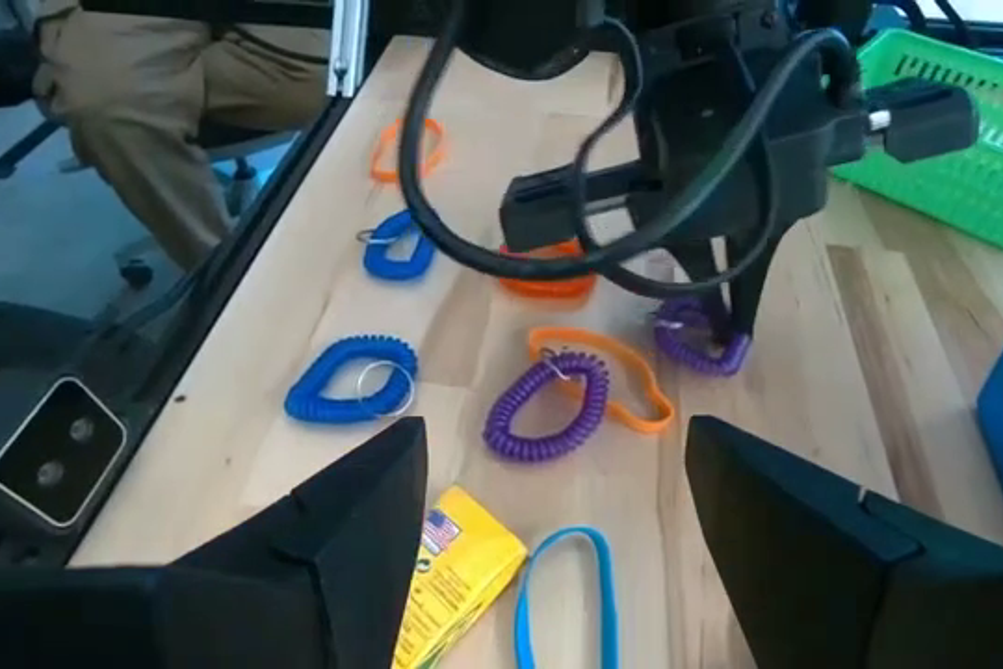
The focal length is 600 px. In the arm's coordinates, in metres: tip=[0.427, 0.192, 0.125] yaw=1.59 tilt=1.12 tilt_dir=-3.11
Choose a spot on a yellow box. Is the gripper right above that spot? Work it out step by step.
Yellow box: pixel (472, 554)
Going straight down, the gripper lands at: (555, 650)
Offset right in the image: about -0.027 m
Offset up in the image: about 0.028 m
Image right, in the arm's axes = (cos(yaw), sin(yaw)) = (cos(1.59), sin(1.59)) = (-0.019, 1.000)
Image up, in the arm's axes = (-sin(yaw), cos(yaw)) = (-1.000, -0.019)
Move = offset right * image right + offset up * image up = -0.027 * (-0.019, 1.000) + 0.028 * (-1.000, -0.019) = (-0.027, -0.028) m
New position = tip + move = (0.427, 0.192) + (-0.027, -0.028) = (0.400, 0.164) m
Length of the move = sqrt((-0.027)^2 + (-0.028)^2) = 0.039 m
Lined up (within 0.02 m)? 0.039 >= 0.02, so no
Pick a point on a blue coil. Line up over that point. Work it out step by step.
Blue coil: pixel (311, 407)
Going straight down, the gripper lands at: (555, 650)
Offset right in the image: about -0.099 m
Offset up in the image: about 0.091 m
Image right, in the arm's axes = (cos(yaw), sin(yaw)) = (cos(1.59), sin(1.59)) = (-0.019, 1.000)
Image up, in the arm's axes = (-sin(yaw), cos(yaw)) = (-1.000, -0.019)
Move = offset right * image right + offset up * image up = -0.099 * (-0.019, 1.000) + 0.091 * (-1.000, -0.019) = (-0.089, -0.101) m
New position = tip + move = (0.427, 0.192) + (-0.089, -0.101) = (0.338, 0.091) m
Length of the move = sqrt((-0.089)^2 + (-0.101)^2) = 0.135 m
Lined up before the move (within 0.02 m)? 0.135 >= 0.02, so no
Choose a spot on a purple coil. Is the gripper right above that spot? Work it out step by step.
Purple coil: pixel (530, 448)
Going straight down, the gripper lands at: (555, 650)
Offset right in the image: about -0.007 m
Offset up in the image: about 0.073 m
Image right, in the arm's axes = (cos(yaw), sin(yaw)) = (cos(1.59), sin(1.59)) = (-0.019, 1.000)
Image up, in the arm's axes = (-sin(yaw), cos(yaw)) = (-1.000, -0.019)
Move = offset right * image right + offset up * image up = -0.007 * (-0.019, 1.000) + 0.073 * (-1.000, -0.019) = (-0.073, -0.008) m
New position = tip + move = (0.427, 0.192) + (-0.073, -0.008) = (0.354, 0.184) m
Length of the move = sqrt((-0.073)^2 + (-0.008)^2) = 0.073 m
Lined up (within 0.02 m)? 0.073 >= 0.02, so no
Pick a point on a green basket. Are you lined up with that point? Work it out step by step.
Green basket: pixel (1002, 188)
Going straight down, the gripper lands at: (555, 650)
Offset right in the image: about 0.256 m
Offset up in the image: about 0.222 m
Image right, in the arm's axes = (cos(yaw), sin(yaw)) = (cos(1.59), sin(1.59)) = (-0.019, 1.000)
Image up, in the arm's axes = (-sin(yaw), cos(yaw)) = (-1.000, -0.019)
Move = offset right * image right + offset up * image up = 0.256 * (-0.019, 1.000) + 0.222 * (-1.000, -0.019) = (-0.227, 0.252) m
New position = tip + move = (0.427, 0.192) + (-0.227, 0.252) = (0.200, 0.444) m
Length of the move = sqrt((-0.227)^2 + 0.252^2) = 0.339 m
Lined up (within 0.02 m)? 0.339 >= 0.02, so no
